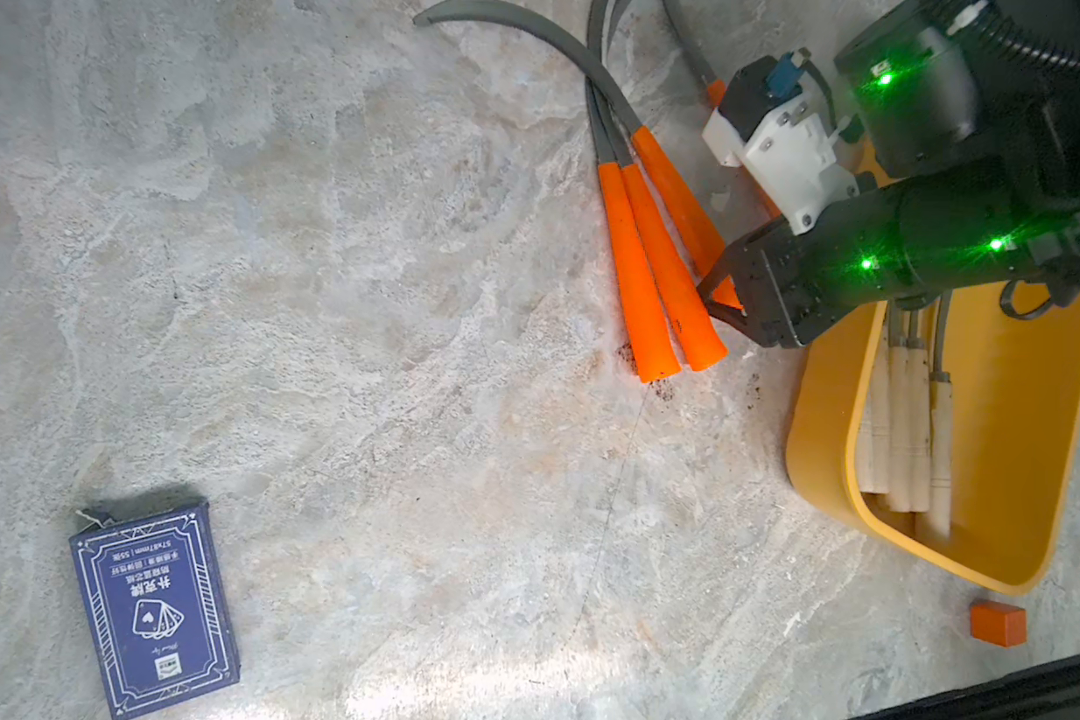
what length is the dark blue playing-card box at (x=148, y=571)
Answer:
8.9cm.
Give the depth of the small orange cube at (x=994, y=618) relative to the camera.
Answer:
53.5cm.
